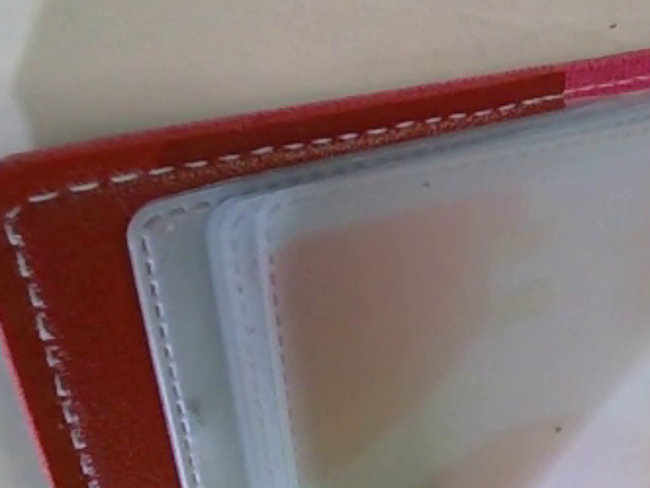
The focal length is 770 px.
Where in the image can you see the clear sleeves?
(464, 340)

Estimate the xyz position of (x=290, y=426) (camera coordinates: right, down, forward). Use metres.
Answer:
(-0.003, 0.018, 0.078)

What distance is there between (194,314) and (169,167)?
13mm

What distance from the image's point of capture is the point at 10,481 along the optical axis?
78mm

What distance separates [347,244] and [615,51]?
0.04 meters

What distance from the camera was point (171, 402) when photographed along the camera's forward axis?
0.07 metres

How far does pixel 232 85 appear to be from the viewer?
71 millimetres

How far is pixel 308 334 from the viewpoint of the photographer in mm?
74

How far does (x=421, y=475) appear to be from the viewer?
3.38 inches

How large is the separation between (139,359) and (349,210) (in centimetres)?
2.3

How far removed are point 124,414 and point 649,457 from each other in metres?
0.07

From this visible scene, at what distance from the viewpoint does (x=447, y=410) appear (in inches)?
3.29

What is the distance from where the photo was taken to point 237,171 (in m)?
0.07

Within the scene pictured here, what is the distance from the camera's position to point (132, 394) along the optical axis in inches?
2.89

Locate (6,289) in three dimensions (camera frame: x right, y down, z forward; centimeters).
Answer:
(-2.6, 0.4, 6.6)

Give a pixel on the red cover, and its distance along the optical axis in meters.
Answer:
(44, 377), 0.070 meters
